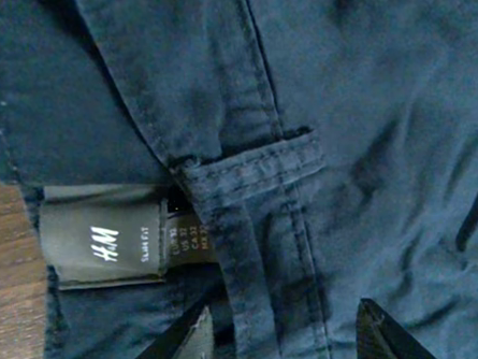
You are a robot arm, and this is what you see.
Query: how much sideways and how much vertical for the gripper to target the grey garment at <388, 138>
Result: right 37 mm, up 35 mm
Query: What's the distance to the grey garment at <388, 138> from the camera position?
Result: 126 mm
